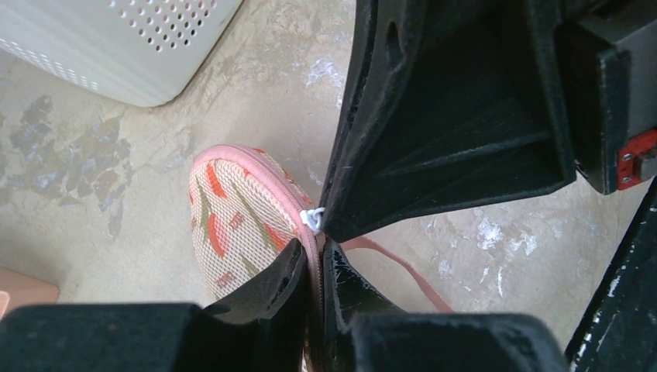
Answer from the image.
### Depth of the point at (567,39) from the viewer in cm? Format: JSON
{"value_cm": 6.0}

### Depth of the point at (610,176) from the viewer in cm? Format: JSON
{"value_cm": 7.7}

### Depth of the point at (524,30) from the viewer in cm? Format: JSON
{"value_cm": 6.1}

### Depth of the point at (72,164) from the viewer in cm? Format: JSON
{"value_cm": 31.7}

